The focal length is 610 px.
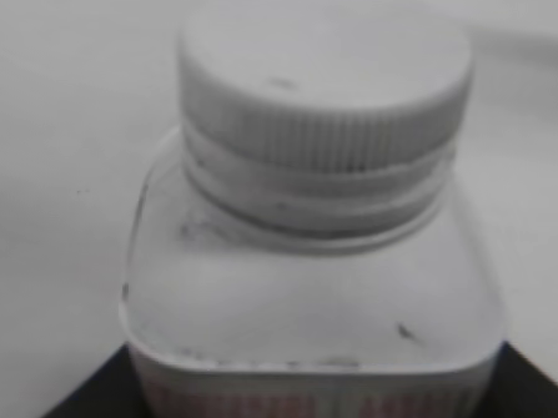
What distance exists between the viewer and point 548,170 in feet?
0.90

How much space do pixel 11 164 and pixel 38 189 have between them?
1.9cm

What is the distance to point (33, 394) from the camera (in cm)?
17.4

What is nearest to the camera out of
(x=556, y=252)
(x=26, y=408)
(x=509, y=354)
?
(x=509, y=354)

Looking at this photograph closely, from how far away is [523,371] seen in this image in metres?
0.09

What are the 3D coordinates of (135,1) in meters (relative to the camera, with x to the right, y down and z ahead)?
(-0.091, -0.131, 0.384)

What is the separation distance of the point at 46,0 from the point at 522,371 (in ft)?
1.19

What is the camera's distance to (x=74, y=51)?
12.74 inches

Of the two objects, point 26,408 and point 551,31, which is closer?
point 26,408

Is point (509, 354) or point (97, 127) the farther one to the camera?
point (97, 127)

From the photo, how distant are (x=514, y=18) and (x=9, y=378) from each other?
1.249ft

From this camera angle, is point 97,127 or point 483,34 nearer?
point 97,127

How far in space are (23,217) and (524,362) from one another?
18.5cm

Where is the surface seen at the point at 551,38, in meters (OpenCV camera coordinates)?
(0.181, -0.114, 0.397)

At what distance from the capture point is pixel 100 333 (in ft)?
0.63

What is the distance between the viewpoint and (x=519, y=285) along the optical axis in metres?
0.22

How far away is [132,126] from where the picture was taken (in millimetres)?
279

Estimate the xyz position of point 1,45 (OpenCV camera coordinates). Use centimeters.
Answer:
(-14.2, -8.4, 31.8)

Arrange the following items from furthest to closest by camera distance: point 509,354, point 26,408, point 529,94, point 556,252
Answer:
point 529,94 → point 556,252 → point 26,408 → point 509,354

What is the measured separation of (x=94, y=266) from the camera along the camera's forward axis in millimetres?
212

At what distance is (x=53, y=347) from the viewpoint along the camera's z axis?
7.33 inches

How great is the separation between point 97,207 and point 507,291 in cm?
15.1
